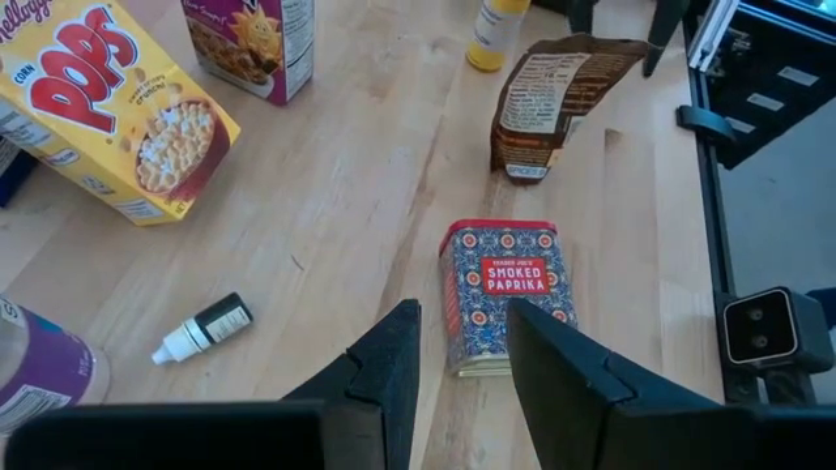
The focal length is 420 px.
**Question:** Based on the hand-eye camera, up or down to aim at the yellow bottle?
**Answer:** up

**Question:** Please report the left/right offset of the yellow bottle from the gripper. A rough figure will do.
**Answer:** right 5 centimeters

**Question:** Distance from the jaw tips to the yellow bottle along the approach axis? A rough figure will do.
**Answer:** approximately 28 centimeters

